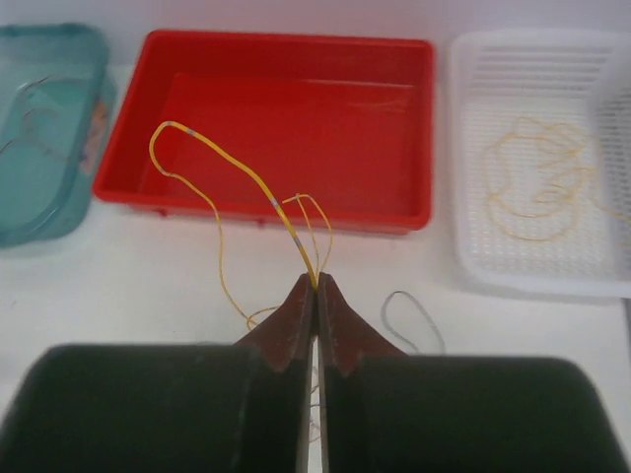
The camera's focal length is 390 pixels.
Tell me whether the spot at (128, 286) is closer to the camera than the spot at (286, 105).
Yes.
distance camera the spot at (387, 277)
51.9cm.
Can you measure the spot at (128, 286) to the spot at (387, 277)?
36.0cm.
